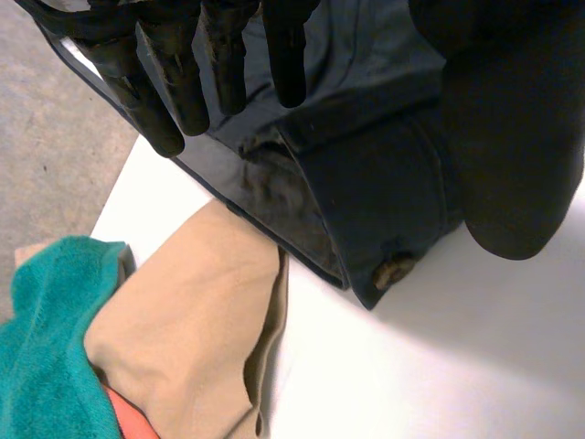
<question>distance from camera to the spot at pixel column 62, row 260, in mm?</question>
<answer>About 342 mm from the camera.</answer>
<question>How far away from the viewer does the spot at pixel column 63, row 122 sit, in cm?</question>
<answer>Close to 55.8 cm.</answer>
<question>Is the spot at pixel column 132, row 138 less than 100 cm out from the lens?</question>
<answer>Yes</answer>
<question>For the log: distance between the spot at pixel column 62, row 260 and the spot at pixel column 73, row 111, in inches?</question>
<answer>Close to 13.1 in.</answer>
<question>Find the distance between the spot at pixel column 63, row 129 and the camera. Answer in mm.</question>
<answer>Approximately 559 mm.</answer>
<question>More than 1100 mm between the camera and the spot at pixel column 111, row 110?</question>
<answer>No</answer>
